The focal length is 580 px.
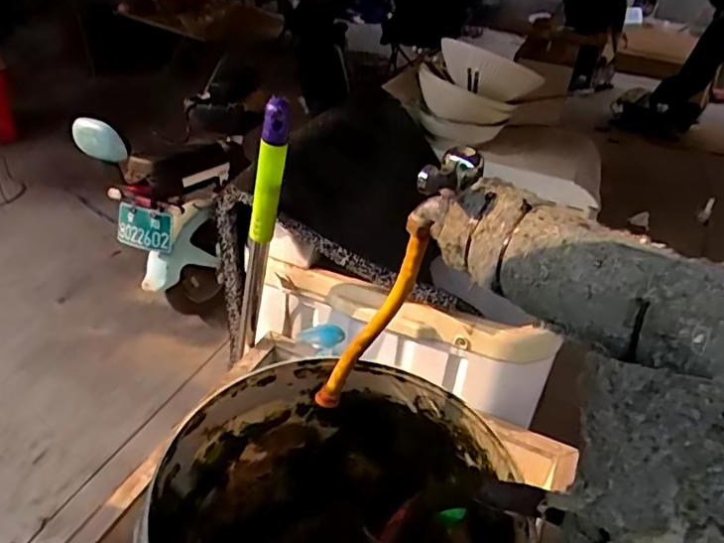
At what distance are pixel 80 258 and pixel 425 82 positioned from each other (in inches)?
64.53

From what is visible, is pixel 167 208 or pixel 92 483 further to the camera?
pixel 167 208

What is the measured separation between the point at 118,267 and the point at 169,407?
2.384 feet

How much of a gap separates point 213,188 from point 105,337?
585 millimetres

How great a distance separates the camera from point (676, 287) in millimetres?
286

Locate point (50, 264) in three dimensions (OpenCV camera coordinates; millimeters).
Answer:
(-1134, -25, 2124)

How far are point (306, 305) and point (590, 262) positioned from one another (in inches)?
21.27

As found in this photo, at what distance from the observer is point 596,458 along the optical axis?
0.884 ft

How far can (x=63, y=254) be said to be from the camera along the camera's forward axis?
217.4 centimetres

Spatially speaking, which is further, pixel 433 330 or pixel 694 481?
pixel 433 330

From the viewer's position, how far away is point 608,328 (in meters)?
0.302

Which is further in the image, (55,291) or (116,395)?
(55,291)

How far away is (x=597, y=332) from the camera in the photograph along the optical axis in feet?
1.020

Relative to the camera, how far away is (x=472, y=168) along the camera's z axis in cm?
39.5

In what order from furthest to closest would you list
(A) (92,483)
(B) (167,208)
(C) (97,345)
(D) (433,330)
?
1. (C) (97,345)
2. (B) (167,208)
3. (A) (92,483)
4. (D) (433,330)

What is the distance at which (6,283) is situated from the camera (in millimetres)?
2005

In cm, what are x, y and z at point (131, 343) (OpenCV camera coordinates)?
(-72.4, 22.7, 183.4)

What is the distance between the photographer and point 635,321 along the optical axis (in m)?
0.294

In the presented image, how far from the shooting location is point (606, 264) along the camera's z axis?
1.018ft

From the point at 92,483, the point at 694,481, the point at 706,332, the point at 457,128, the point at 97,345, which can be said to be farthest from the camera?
the point at 97,345

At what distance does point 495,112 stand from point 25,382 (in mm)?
1493

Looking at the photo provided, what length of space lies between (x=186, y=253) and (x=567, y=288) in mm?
1586

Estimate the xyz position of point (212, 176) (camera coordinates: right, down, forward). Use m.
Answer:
(-0.438, -0.279, 1.712)
